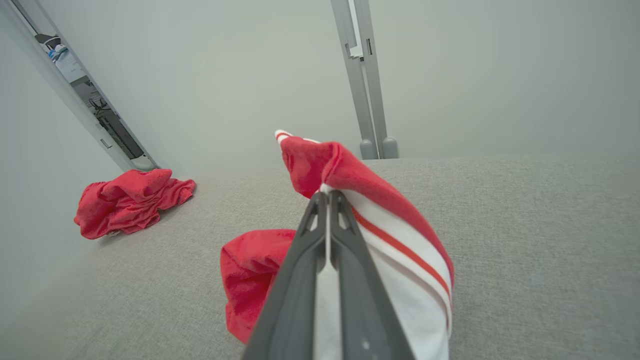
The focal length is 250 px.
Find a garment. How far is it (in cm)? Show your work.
Pixel: (121, 204)
Endpoints: (124, 173), (143, 228)
Apparent size = √((143 − 124)² + (228 − 173)²) = 58 px
True size ≈ 10.2 cm
Distance from the camera = focal length × true size / apparent size = 250 × 10.2 / 58 = 44.0 cm
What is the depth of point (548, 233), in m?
0.220
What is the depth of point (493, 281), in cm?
20.0
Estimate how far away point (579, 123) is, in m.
0.528
